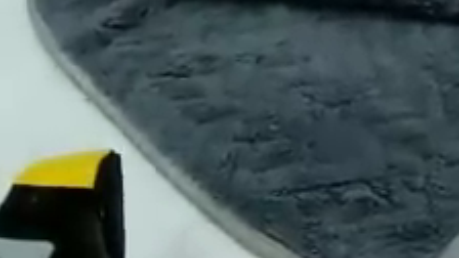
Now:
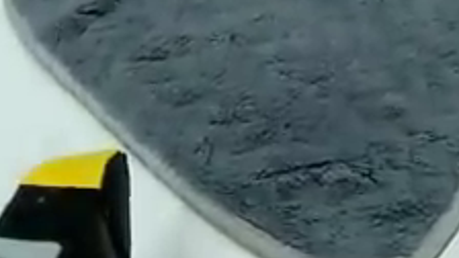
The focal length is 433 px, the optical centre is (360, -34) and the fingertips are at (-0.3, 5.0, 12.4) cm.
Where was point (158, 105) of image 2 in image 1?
[182, 121]
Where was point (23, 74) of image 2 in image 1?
[44, 81]
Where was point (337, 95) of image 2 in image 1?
[356, 118]
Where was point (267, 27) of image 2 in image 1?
[291, 50]
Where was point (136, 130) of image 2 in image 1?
[159, 143]
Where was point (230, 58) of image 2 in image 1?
[255, 79]
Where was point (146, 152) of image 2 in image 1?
[168, 164]
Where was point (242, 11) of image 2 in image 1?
[267, 33]
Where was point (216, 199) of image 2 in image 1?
[237, 213]
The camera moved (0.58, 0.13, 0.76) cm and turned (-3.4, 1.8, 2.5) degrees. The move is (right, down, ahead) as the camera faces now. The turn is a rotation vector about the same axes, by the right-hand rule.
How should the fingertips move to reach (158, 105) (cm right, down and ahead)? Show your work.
Same point in image 1: (182, 121)
Lens distortion: too large to triangulate
Estimated depth: about 16.3 cm
Right of the camera: about -8.6 cm
Down from the camera: about 5.9 cm
Offset = (right, down, depth) - fingertips = (-8.6, 5.9, 16.3) - (-0.3, 5.0, 12.4) = (-8.3, 0.9, 3.9) cm
Between the fingers? no
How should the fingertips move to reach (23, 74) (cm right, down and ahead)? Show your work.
Same point in image 1: (44, 81)
Lens distortion: too large to triangulate
Estimated depth: about 17.3 cm
Right of the camera: about -17.9 cm
Down from the camera: about 5.8 cm
Offset = (right, down, depth) - fingertips = (-17.9, 5.8, 17.3) - (-0.3, 5.0, 12.4) = (-17.6, 0.8, 4.9) cm
Between the fingers? no
